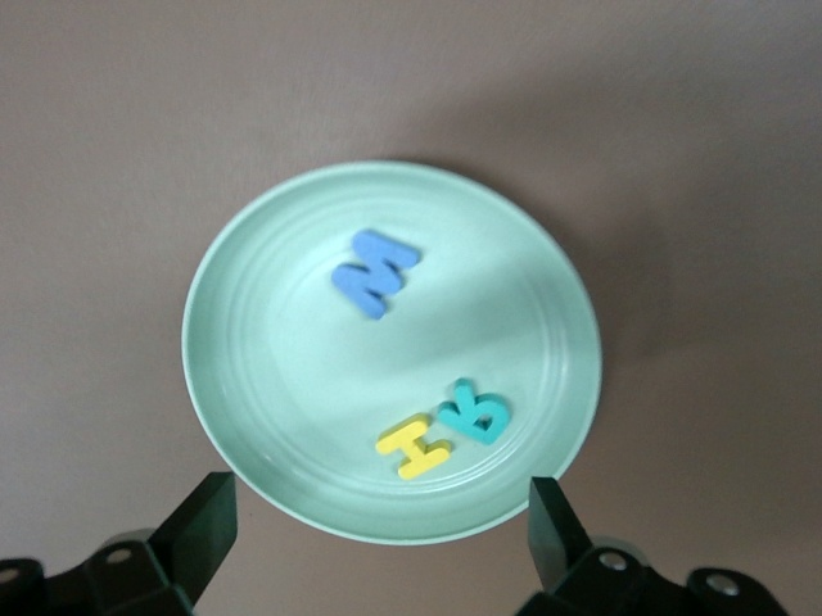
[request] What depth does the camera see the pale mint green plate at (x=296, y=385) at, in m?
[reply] About 0.268 m.
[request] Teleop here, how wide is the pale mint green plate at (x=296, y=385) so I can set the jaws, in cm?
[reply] About 19.6 cm.
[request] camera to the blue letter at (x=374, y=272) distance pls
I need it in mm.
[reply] About 240 mm.
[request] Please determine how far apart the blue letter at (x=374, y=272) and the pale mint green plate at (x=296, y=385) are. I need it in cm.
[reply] About 7.9 cm.
